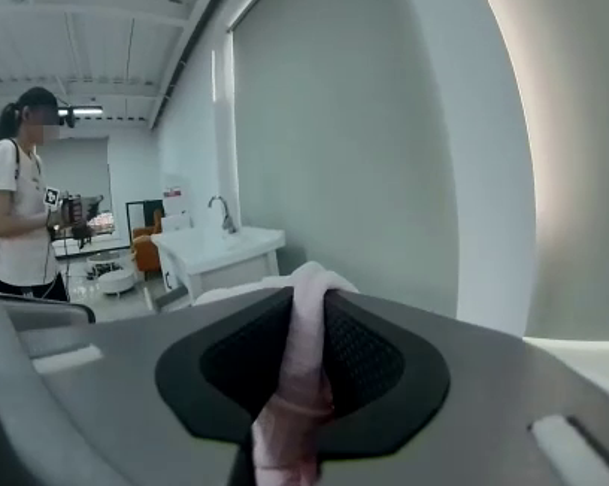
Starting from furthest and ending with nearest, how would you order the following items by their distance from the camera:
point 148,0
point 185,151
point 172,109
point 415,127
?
1. point 172,109
2. point 185,151
3. point 148,0
4. point 415,127

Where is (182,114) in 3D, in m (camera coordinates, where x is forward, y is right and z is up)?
(2.146, -1.460, 1.422)

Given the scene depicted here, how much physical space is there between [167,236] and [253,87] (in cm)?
122.6

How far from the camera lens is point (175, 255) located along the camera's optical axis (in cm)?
102.3

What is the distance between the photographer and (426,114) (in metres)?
0.622

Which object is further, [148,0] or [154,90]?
[154,90]

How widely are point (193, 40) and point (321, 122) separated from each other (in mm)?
2145

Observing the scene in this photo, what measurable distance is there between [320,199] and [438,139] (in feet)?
2.013

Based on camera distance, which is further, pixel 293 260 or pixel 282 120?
pixel 293 260

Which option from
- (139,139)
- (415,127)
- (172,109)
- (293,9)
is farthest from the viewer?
(139,139)

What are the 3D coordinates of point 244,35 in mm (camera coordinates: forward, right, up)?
(1231, -505, 1576)

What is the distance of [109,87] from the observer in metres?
2.160

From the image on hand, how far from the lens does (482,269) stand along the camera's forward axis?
1.764ft

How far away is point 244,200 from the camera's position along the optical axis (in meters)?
1.672

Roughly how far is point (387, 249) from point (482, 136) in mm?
561

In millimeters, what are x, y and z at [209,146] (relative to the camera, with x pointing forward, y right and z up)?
(1650, -794, 755)

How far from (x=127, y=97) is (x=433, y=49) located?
13.215 feet

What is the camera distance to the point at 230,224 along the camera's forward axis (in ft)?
4.711

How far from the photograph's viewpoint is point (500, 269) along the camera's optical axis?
19.69 inches

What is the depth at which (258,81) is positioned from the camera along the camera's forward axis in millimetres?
1223

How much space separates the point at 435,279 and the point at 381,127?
618mm

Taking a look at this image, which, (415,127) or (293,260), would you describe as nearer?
(415,127)

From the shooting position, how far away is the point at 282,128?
3.827ft
